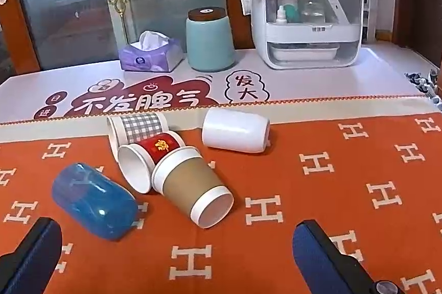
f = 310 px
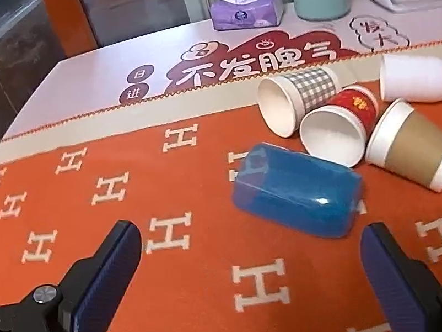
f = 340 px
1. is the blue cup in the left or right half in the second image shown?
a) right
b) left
a
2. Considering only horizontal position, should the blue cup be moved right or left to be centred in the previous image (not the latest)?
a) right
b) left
a
